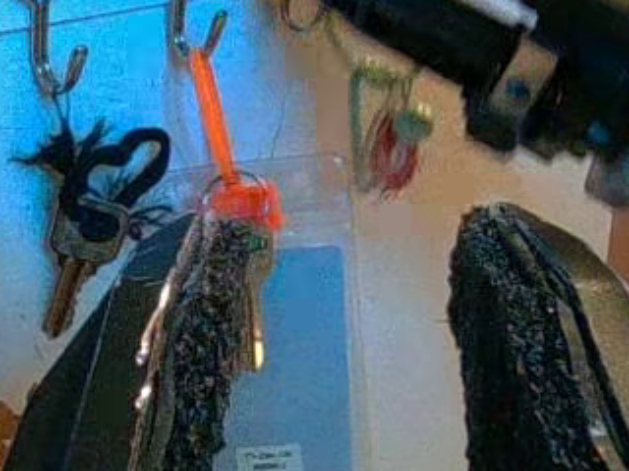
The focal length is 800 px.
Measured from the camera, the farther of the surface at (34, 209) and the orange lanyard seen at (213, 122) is the orange lanyard seen at (213, 122).
